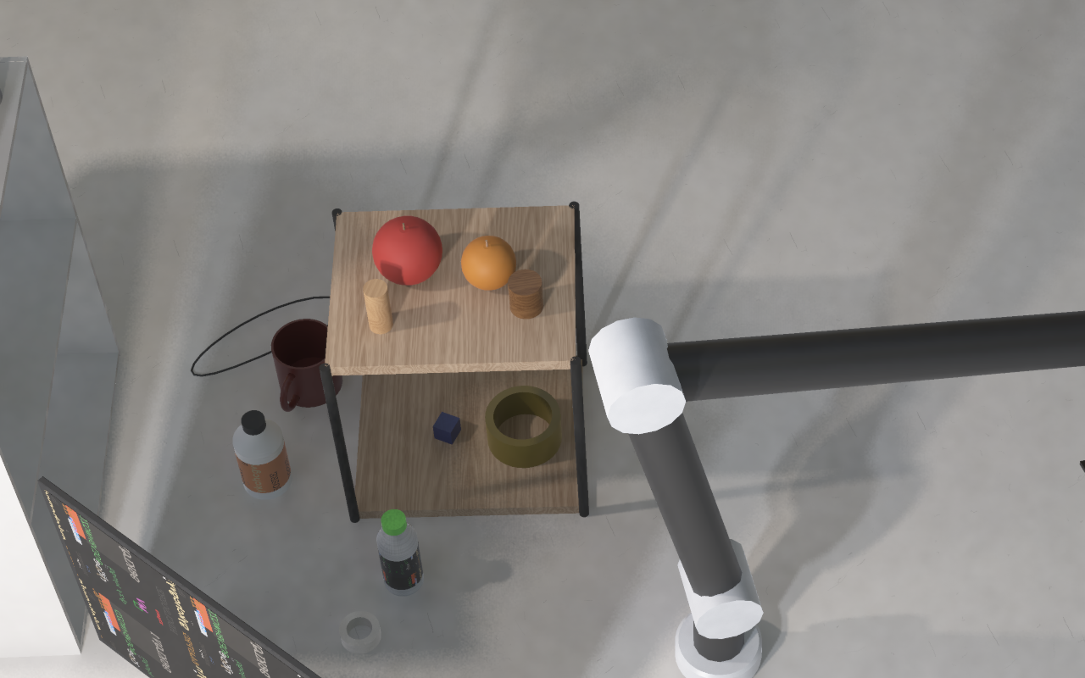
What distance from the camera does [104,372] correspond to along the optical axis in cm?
302.6

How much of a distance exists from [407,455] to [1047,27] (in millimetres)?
1212

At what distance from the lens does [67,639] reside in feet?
8.96

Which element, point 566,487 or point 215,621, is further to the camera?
point 566,487

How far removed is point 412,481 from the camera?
2.88m

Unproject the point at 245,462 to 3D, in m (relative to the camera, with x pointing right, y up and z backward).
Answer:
(-0.377, -0.156, -2.833)

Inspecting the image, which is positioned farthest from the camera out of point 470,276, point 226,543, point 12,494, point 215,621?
point 226,543

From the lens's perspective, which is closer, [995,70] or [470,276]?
[470,276]

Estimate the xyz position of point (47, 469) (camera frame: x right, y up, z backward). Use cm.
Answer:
(-64.8, -17.1, -293.0)

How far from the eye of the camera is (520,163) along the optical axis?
3.24 metres

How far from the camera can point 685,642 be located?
2.69m

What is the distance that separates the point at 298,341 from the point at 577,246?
0.43m

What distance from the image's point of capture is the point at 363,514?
2.86 m

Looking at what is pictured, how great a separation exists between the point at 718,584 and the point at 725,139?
91.8 centimetres

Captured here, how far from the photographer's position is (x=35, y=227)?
2.82 metres

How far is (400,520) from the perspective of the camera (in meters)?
2.70

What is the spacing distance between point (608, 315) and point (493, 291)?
407mm
